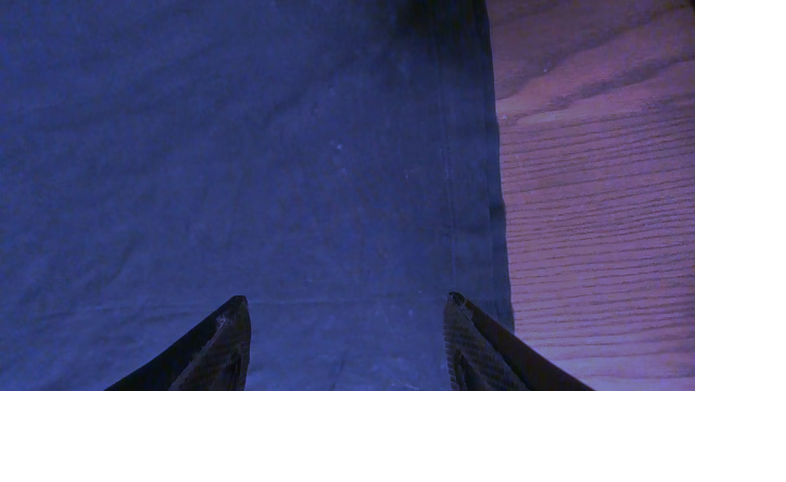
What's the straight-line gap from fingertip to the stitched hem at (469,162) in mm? 138 mm
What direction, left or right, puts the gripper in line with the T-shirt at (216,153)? left
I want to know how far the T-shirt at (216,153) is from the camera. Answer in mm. 217 mm
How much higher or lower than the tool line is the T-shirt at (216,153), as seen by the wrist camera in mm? up: 4 mm
